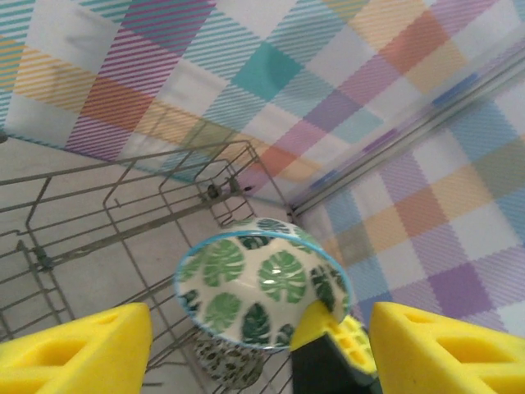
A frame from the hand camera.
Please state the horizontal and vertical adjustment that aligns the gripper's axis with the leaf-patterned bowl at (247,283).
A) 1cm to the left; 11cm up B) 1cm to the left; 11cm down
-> B
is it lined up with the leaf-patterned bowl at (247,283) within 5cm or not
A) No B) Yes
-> A
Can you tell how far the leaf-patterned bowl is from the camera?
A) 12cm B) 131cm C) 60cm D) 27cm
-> D
